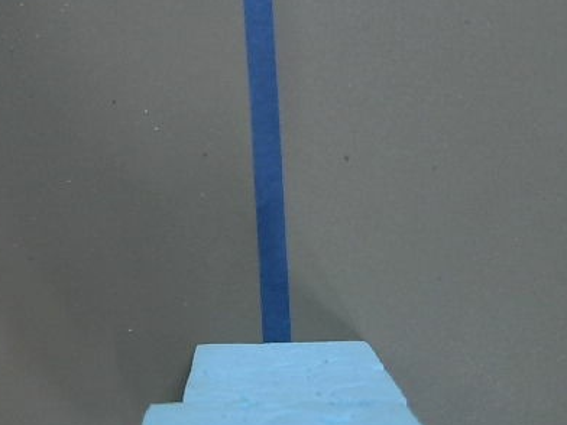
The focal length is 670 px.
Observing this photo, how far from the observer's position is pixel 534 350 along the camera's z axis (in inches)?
9.44

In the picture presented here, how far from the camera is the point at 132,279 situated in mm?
230

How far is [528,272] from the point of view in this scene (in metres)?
0.24

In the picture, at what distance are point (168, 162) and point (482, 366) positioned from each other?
0.13 metres

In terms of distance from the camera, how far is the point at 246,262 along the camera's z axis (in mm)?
232

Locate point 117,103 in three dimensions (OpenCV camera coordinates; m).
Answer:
(-0.057, -0.037, 0.226)

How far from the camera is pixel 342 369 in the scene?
0.639 ft

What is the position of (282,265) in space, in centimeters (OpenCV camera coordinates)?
(0.0, 1.8, 23.3)

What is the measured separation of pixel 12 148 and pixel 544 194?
0.601 ft

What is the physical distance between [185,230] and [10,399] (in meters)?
0.09

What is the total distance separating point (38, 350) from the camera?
0.23m

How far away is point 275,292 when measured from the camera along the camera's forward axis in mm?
233

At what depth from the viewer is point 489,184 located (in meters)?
0.24

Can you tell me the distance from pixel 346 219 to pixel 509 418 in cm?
9.0

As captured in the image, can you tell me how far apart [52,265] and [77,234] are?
1.4cm

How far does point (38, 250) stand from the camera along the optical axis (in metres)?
0.23

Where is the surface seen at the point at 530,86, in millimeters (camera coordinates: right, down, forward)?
(84, -43, 234)

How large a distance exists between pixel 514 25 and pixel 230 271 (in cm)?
12.8
